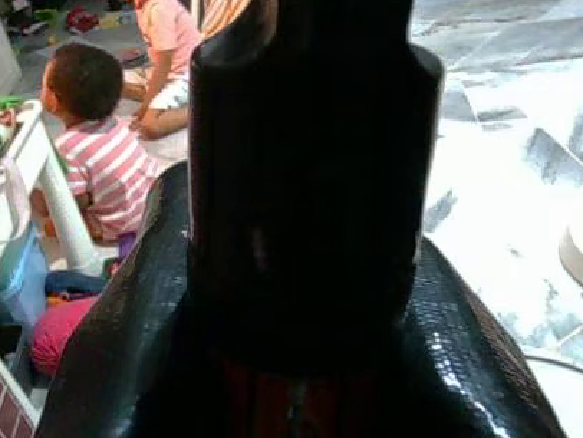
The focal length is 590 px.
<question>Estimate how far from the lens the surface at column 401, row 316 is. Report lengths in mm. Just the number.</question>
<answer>63</answer>
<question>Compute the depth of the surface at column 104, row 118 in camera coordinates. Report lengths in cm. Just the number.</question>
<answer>120</answer>
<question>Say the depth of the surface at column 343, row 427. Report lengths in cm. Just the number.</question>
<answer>7</answer>
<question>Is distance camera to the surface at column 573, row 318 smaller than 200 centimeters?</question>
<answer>Yes.</answer>
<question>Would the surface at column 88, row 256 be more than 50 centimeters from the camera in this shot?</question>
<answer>Yes.</answer>
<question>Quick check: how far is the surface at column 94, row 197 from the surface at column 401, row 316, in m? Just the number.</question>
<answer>1.23</answer>
